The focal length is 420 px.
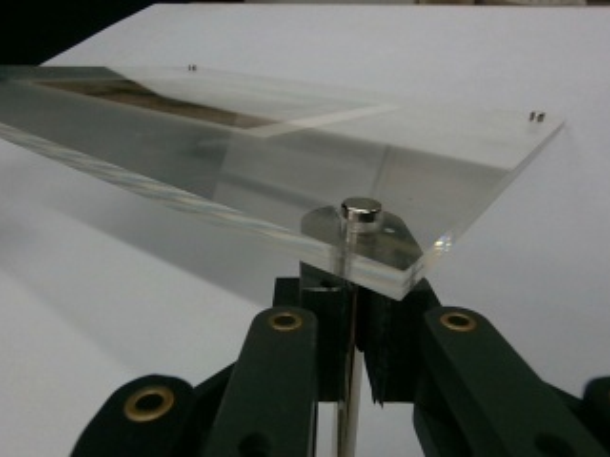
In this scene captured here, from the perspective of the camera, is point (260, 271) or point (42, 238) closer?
point (260, 271)

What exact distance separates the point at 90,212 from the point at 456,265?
230 mm

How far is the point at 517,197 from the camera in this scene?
0.21 meters

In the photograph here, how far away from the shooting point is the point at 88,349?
19.5 centimetres

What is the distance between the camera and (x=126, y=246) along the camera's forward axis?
0.795 ft

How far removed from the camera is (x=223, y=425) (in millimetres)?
49

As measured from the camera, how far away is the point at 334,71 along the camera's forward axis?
353 millimetres

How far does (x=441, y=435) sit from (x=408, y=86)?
0.29 meters

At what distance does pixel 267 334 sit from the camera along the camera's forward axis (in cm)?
6.9

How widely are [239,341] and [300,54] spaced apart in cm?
30.3

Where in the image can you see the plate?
(288, 162)

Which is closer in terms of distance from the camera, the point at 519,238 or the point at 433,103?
the point at 519,238

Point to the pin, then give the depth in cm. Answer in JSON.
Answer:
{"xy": [361, 210], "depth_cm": 8.5}

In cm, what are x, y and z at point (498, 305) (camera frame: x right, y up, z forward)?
(8.0, -3.2, 17.0)

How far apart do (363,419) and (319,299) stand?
0.288 ft

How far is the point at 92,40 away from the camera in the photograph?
1.852ft

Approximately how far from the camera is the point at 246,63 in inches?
15.75

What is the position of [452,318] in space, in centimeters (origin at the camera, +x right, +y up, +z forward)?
(2.6, -1.6, 7.2)

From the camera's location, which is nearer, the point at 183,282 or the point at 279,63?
the point at 183,282
